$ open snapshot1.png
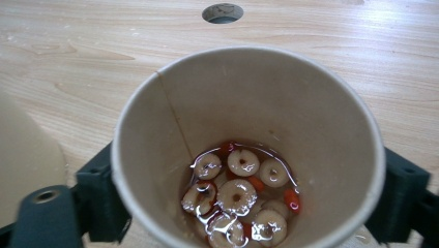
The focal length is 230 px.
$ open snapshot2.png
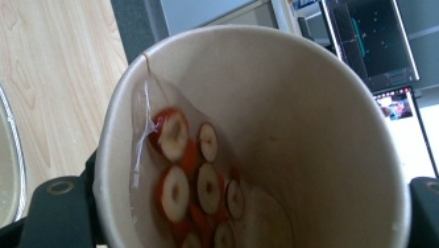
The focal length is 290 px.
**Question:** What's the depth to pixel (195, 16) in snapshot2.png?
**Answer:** 153.9cm.

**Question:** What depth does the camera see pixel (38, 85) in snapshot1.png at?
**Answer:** 20.9cm.

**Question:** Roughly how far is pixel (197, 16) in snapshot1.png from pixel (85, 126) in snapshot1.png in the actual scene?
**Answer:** 17.9cm.

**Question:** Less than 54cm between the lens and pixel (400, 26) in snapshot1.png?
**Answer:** Yes.

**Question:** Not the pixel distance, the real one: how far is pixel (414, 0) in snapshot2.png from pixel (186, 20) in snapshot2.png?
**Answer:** 131.6cm.

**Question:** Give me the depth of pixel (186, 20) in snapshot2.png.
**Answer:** 156.6cm.

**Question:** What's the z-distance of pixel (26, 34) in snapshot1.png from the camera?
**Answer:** 26.9cm.

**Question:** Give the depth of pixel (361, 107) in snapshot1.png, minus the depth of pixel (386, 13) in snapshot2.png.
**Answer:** -145.2cm.

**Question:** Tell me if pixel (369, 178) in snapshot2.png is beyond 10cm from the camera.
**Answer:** No.

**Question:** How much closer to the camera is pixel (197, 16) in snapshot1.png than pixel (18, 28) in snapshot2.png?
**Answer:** 6.7cm.

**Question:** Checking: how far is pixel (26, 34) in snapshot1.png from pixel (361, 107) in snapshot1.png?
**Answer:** 35.6cm.

